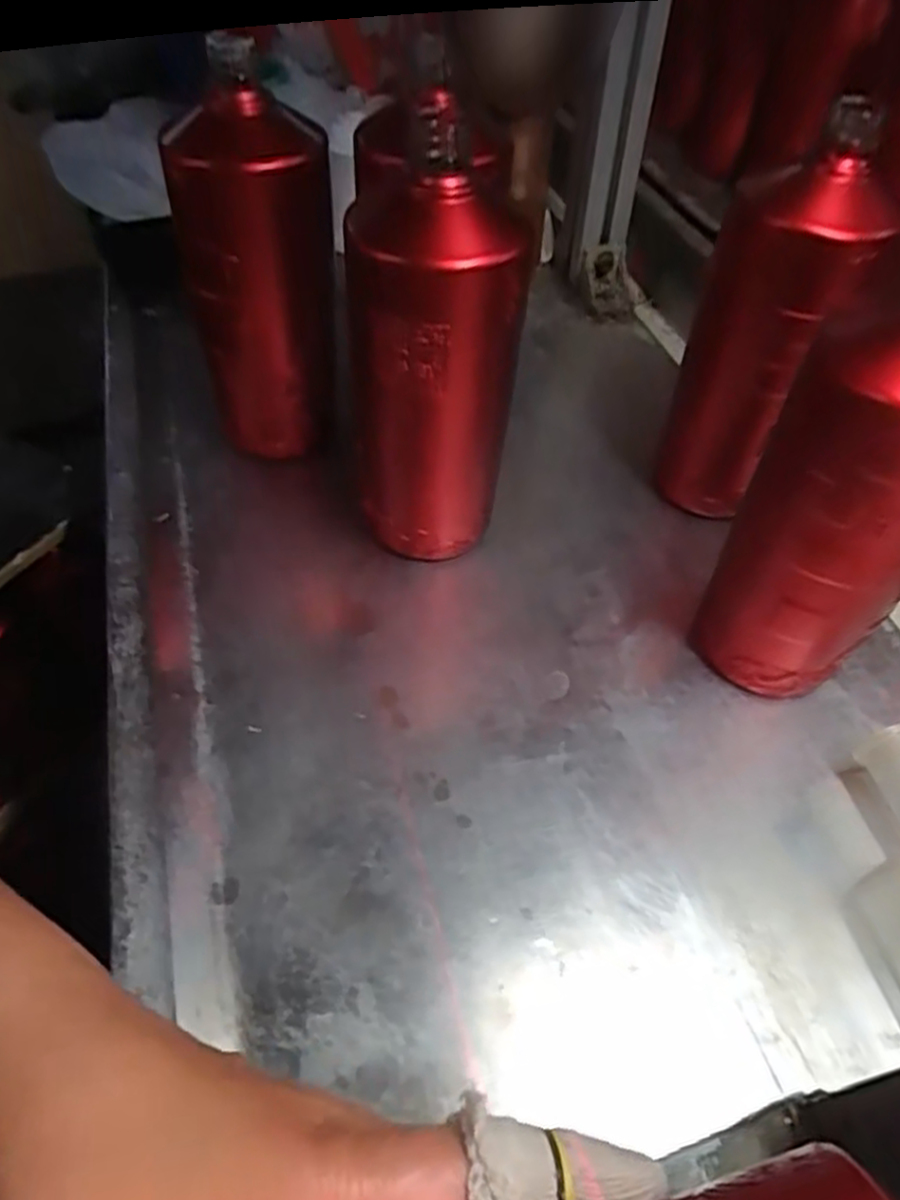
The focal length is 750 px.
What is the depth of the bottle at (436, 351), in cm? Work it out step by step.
Edges: (436, 86), (436, 561)
Actual span ≈ 23.5 cm
Span in pixels = 561 − 86 = 475 px
Distance = focal length × actual span ÷ span in pixels = 750 × 23.5 ÷ 475 = 37.1 cm
